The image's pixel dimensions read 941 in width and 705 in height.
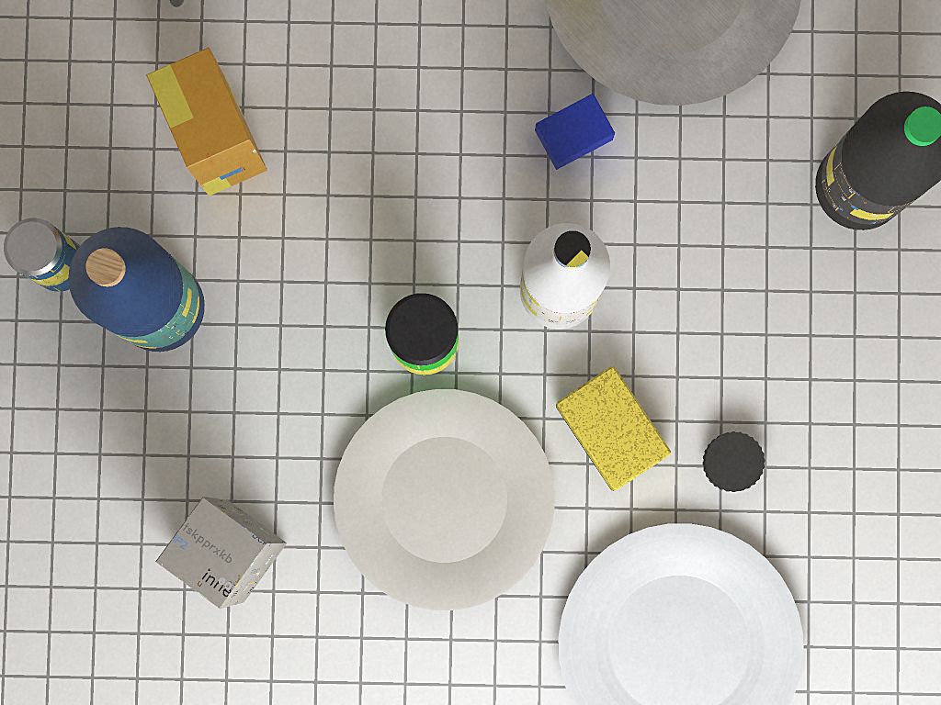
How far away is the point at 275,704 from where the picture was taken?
82.11 inches

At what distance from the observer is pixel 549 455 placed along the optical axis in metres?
2.10

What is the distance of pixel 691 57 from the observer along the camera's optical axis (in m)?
2.13

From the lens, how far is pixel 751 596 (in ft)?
6.83

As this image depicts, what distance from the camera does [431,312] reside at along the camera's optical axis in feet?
6.54

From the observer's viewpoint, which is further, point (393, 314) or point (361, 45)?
point (361, 45)

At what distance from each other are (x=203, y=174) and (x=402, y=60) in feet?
0.80

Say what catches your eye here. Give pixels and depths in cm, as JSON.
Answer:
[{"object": "bottle", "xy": [882, 162], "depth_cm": 187.2}]

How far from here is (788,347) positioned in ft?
6.93

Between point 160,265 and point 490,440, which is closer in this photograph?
point 160,265

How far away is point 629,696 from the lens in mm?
2080

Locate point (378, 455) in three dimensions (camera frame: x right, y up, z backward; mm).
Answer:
(-88, -98, -2095)

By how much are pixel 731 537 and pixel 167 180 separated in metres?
0.64

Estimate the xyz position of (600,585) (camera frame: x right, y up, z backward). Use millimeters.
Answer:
(123, -220, -2080)

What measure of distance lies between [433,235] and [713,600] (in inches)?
17.32

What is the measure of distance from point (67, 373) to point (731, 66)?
703mm

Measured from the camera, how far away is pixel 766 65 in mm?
2120
